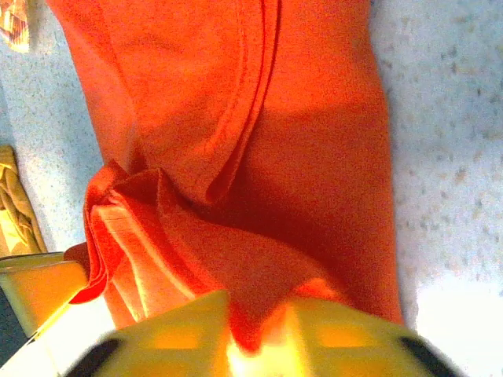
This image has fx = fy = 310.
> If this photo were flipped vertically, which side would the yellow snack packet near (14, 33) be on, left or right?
Left.
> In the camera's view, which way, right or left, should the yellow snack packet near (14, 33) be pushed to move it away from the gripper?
Left.
